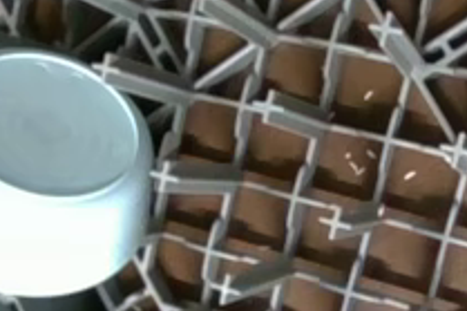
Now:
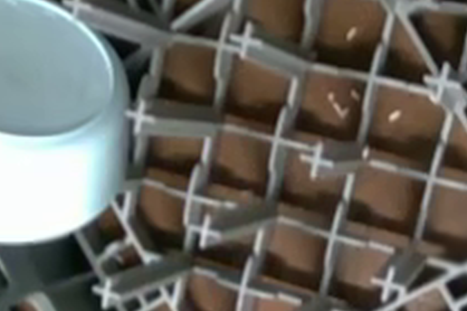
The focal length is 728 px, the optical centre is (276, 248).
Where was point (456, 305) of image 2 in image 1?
out of view
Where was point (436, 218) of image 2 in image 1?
[451, 276]
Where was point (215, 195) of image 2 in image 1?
[233, 250]
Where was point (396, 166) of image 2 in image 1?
[411, 225]
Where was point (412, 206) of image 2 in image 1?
[426, 264]
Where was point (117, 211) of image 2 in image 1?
[137, 264]
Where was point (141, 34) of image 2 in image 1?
[165, 94]
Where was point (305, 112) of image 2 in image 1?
[322, 171]
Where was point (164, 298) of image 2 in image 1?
out of view
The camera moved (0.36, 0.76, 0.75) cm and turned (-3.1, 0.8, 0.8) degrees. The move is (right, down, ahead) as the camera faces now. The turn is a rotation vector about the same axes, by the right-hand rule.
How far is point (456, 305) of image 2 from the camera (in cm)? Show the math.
In image 1: out of view, so can't triangulate
Estimated depth ≈ 33.8 cm
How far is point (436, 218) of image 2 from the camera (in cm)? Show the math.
In image 1: (451, 276)
Lens distortion: small
With the camera's turn undone = (451, 276) rotated by (3.1, -0.8, -0.8) degrees = (440, 234)
Disparity in y = 234 - 218 = 16 px
Pixels from centre = 234 - 248 = -14 px
Depth = (focal length × move down - pixels from centre × move ahead) / disparity = (728 × 0.76 - (-14) × 0.75) / 16 = (553.28 - (-10.5)) / 16 = 563.78 / 16 = 35.2 cm
